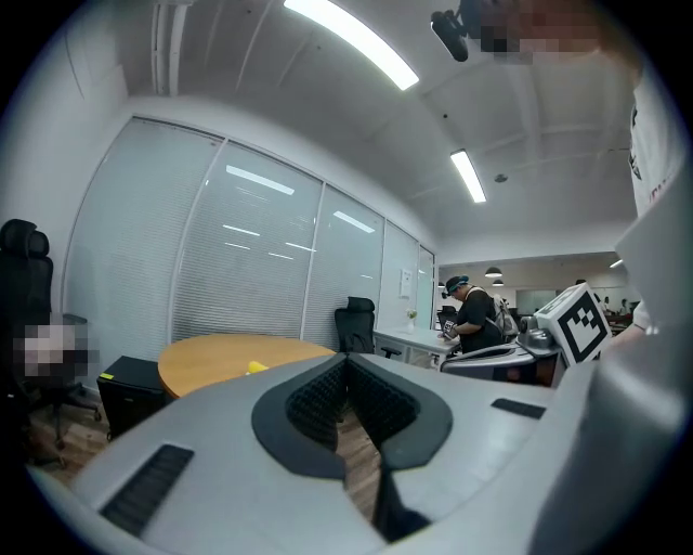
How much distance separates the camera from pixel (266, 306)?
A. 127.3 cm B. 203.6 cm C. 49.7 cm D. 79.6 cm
A. 127.3 cm
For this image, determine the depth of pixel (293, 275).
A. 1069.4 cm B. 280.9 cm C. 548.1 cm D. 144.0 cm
D. 144.0 cm
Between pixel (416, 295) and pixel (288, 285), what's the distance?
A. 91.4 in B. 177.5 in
A. 91.4 in
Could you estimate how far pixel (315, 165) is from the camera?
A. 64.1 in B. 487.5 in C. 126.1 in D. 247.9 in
A. 64.1 in
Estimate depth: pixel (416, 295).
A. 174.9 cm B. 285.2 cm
B. 285.2 cm
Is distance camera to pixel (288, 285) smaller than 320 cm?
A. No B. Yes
B. Yes
